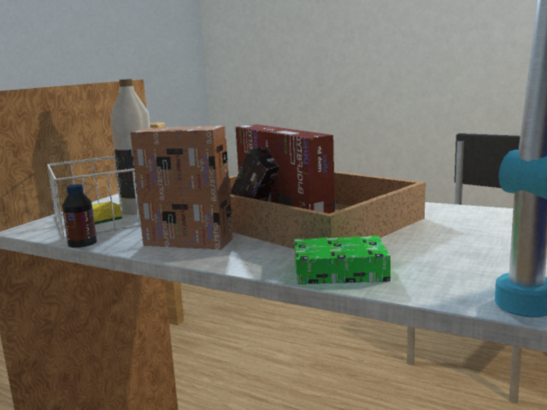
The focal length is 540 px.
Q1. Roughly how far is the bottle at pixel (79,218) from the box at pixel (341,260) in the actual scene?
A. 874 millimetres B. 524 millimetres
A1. B

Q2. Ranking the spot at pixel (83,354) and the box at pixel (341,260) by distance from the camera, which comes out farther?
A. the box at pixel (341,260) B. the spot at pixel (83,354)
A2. B

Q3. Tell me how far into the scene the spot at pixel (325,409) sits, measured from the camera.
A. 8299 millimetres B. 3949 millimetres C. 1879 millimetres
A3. C

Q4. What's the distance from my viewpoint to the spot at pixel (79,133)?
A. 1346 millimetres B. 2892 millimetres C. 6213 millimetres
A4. A

